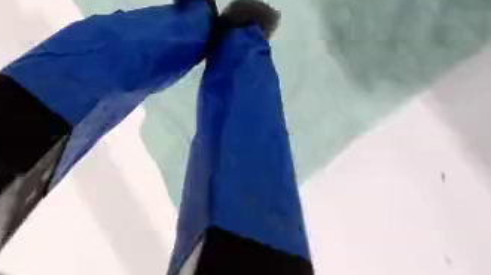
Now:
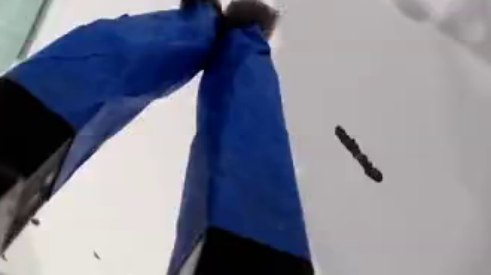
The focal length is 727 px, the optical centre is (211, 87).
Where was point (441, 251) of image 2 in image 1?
out of view
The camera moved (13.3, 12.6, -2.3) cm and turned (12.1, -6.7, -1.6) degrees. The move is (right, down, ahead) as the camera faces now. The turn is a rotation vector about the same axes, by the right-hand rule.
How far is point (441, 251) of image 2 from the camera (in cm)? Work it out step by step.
In image 1: out of view, so can't triangulate
Depth ≈ 17.7 cm
